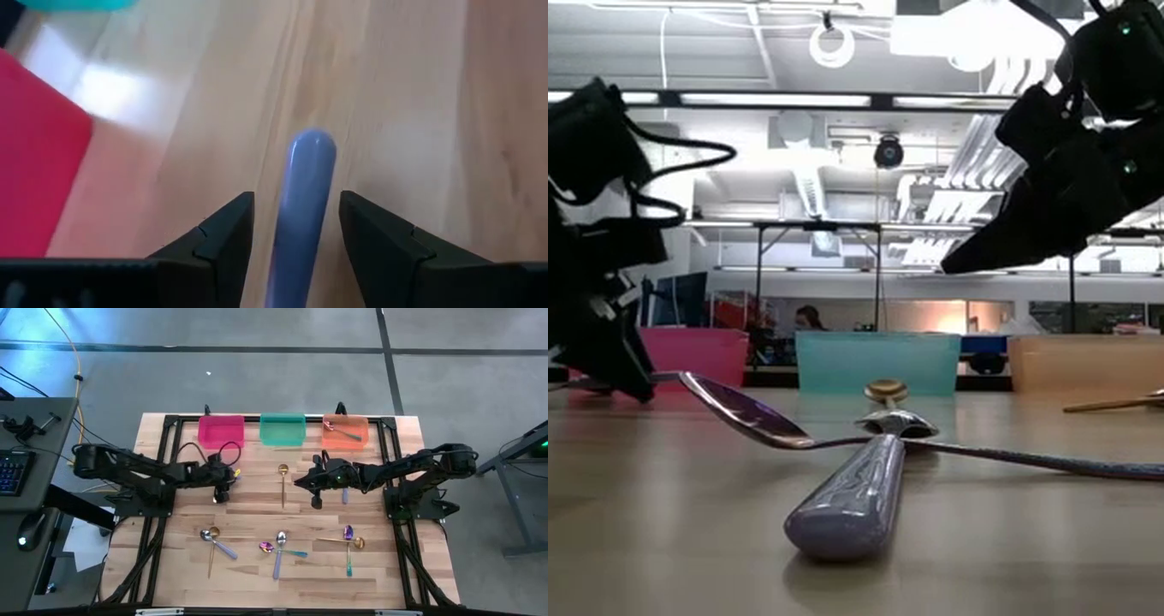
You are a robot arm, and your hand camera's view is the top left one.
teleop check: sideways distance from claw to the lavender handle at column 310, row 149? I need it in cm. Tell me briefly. Around 0.2 cm right.
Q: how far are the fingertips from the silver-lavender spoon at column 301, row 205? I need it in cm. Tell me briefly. That's about 1.5 cm.
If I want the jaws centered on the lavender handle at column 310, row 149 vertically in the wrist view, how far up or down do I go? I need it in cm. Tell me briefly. 2.4 cm up relative to the gripper axis.
